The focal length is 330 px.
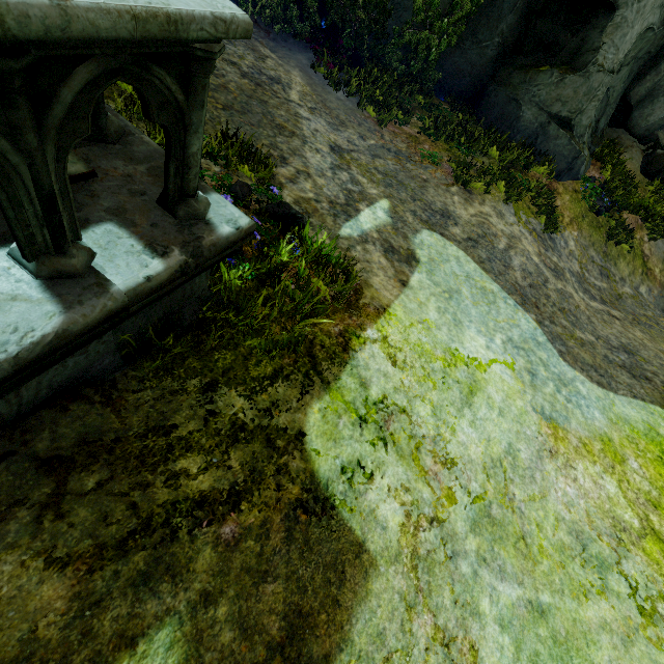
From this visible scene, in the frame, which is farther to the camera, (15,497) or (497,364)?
(497,364)

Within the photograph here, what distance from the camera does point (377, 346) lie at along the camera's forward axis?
345cm

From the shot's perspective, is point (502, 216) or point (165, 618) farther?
point (502, 216)

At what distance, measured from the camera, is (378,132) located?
292 inches

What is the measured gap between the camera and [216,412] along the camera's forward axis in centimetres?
220

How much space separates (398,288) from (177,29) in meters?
3.48

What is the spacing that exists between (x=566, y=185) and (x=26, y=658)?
12.0 meters

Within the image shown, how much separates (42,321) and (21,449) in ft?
2.63

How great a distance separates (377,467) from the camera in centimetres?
265

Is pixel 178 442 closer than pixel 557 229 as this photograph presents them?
Yes

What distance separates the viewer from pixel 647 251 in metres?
9.88

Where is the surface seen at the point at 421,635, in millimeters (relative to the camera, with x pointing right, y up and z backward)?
(576, -1948, -2131)

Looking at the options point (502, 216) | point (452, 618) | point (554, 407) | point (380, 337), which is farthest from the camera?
point (502, 216)

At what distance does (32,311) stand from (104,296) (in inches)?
9.4

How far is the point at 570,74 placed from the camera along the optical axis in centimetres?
779

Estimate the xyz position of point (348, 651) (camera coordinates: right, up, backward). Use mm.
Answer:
(92, -1832, -1906)

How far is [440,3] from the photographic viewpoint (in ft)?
26.3

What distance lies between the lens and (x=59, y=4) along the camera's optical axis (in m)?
0.81

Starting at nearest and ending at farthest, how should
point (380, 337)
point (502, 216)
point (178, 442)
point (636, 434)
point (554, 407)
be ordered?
point (178, 442), point (380, 337), point (554, 407), point (636, 434), point (502, 216)

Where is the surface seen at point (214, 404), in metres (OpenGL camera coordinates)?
(-0.79, -0.48, -2.22)

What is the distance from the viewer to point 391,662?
6.48 ft

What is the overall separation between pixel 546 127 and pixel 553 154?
27.1 inches

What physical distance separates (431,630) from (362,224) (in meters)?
4.42
